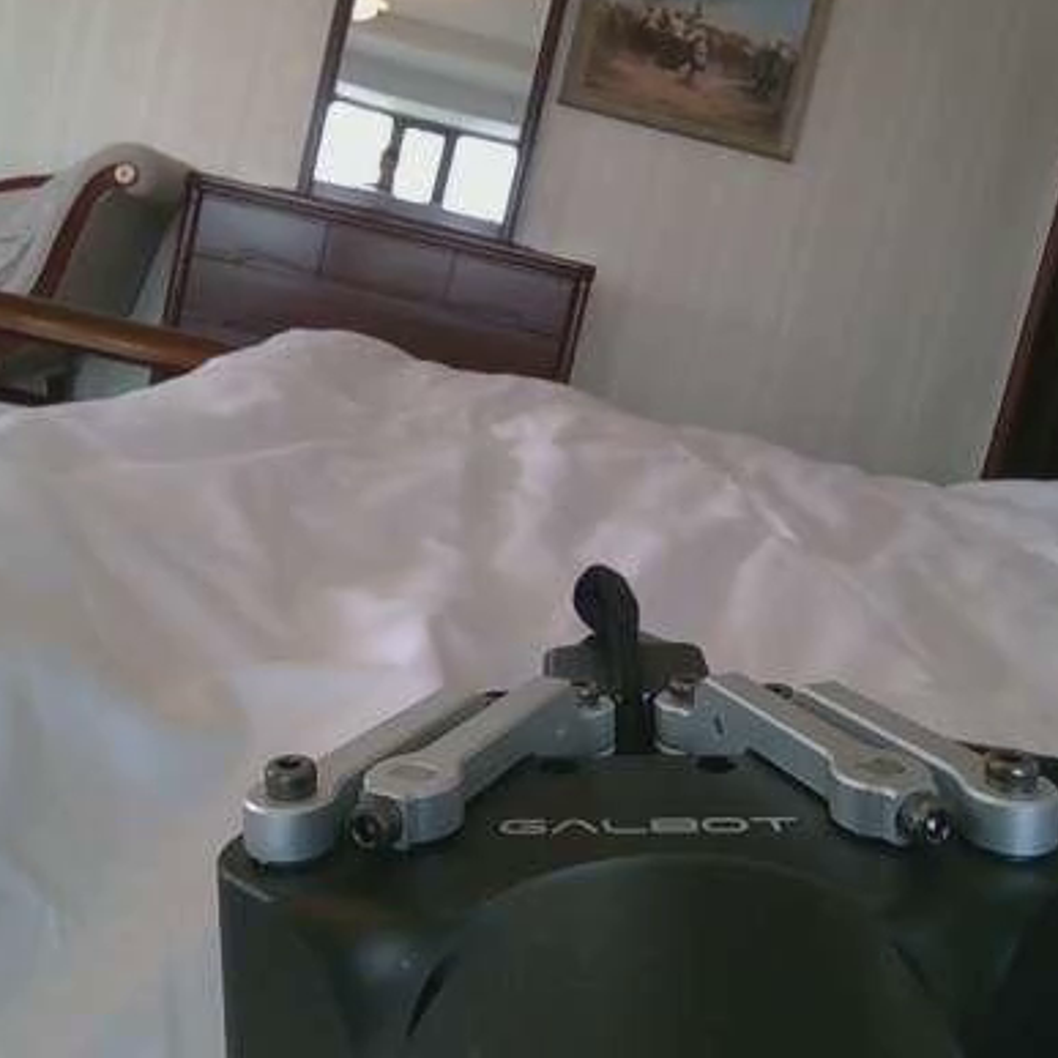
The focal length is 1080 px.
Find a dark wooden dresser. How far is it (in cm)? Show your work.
Position in the image: (269, 263)
Edge pixels: (179, 251), (577, 326)
Span in the image = sqrt((577 - 179)^2 + (326 - 251)^2) = 405 px
Physical span: about 112.9 cm
Distance = focal length * physical span / span in the image = 1080 * 112.9 / 405 = 301.1 cm
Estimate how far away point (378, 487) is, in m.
0.615
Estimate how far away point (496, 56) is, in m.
3.445
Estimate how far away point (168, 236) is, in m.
3.257
